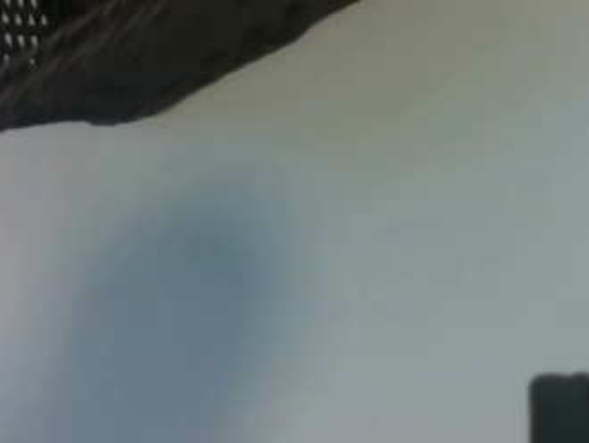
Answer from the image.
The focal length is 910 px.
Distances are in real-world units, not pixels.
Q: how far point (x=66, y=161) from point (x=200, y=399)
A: 6.3in
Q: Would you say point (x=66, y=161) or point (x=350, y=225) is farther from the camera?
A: point (x=66, y=161)
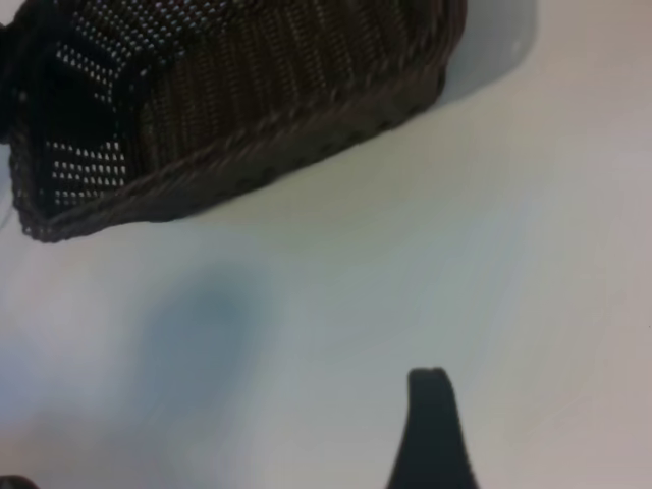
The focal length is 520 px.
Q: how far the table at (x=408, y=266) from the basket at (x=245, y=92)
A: 9.0in
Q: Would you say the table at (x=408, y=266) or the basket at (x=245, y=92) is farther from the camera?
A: the basket
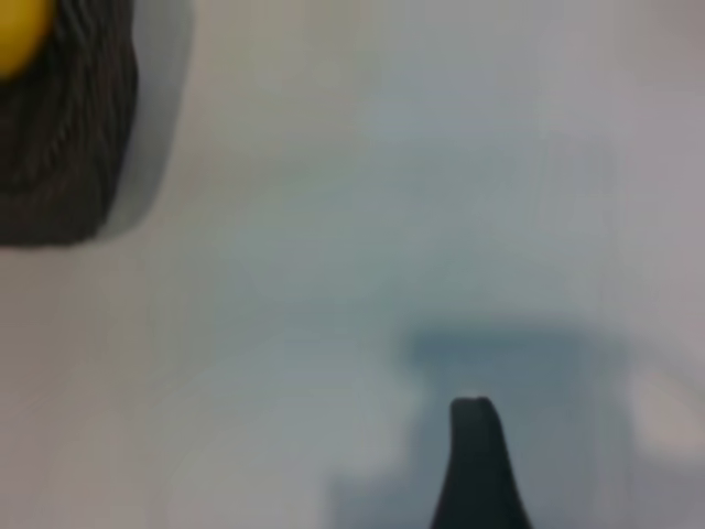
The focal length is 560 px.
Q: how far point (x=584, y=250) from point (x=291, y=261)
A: 7.7in
